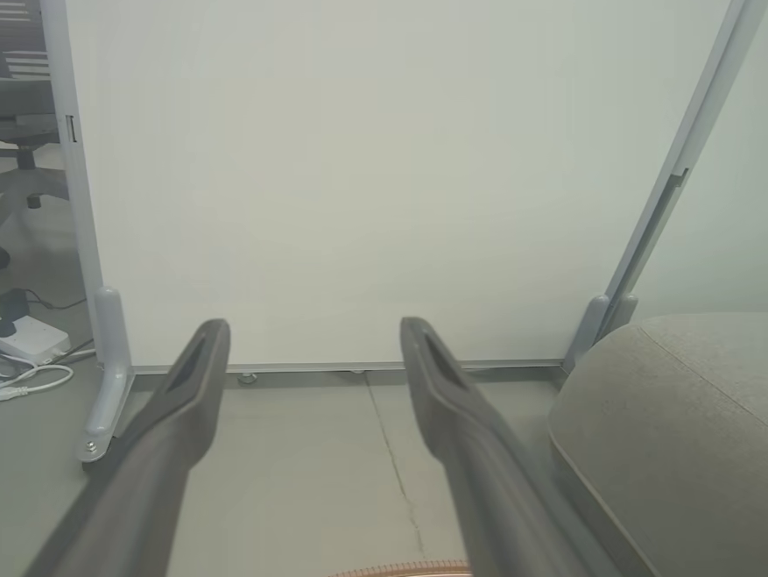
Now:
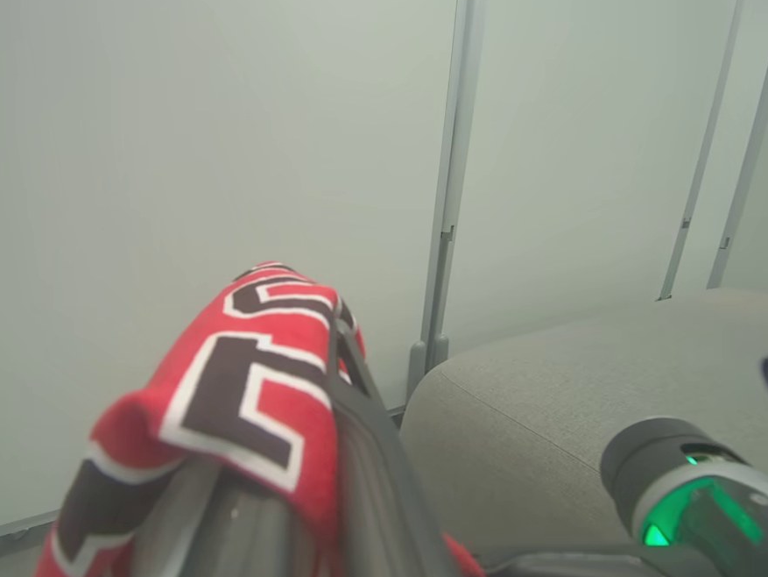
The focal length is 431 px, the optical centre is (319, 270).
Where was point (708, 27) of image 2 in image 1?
out of view
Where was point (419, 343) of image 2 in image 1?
[603, 297]
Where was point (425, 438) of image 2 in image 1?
[602, 392]
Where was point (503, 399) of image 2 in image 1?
[722, 374]
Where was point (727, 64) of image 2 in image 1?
out of view
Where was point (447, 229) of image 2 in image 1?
[680, 172]
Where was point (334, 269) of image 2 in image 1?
[529, 195]
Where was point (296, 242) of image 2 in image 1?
[495, 157]
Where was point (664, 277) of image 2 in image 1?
out of view
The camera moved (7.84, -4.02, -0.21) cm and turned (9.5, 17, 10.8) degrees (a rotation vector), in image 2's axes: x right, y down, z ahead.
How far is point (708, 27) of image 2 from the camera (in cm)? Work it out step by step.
Match in image 1: out of view, so can't triangulate
Estimated depth ≈ 110.9 cm
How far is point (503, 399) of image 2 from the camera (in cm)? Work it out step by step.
Match in image 1: (722, 374)
Lens distortion: too large to triangulate
Estimated depth ≈ 55.2 cm
